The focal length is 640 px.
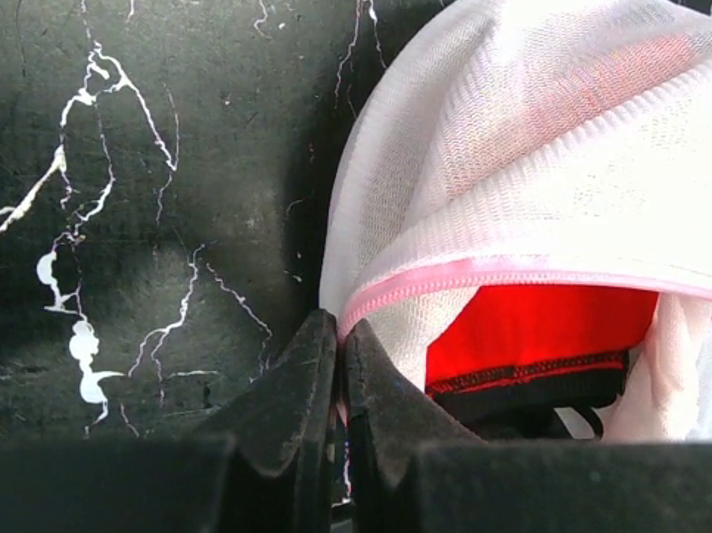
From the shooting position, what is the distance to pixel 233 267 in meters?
0.213

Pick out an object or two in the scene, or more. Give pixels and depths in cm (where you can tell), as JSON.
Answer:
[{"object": "red garment", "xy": [540, 329], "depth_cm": 23.1}, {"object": "white mesh laundry bag", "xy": [562, 146]}]

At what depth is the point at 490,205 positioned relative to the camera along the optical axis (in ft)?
0.411

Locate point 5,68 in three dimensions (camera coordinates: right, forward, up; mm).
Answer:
(-93, 165, 53)

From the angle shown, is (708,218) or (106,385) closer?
(708,218)

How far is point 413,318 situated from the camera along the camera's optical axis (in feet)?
0.468

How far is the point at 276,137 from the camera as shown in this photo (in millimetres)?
207

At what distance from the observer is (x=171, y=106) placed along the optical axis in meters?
0.189

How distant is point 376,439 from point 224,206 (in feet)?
0.461

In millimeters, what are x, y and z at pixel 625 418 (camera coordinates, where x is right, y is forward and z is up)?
(101, 240, -57)

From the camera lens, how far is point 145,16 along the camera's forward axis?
0.585ft

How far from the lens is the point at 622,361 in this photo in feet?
0.788

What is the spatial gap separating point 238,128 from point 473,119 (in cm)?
8.7

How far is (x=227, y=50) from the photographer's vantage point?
0.192 m

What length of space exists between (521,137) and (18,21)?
13.2cm

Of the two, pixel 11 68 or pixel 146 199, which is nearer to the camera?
pixel 11 68

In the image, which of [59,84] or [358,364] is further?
[59,84]

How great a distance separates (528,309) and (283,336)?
0.288 feet
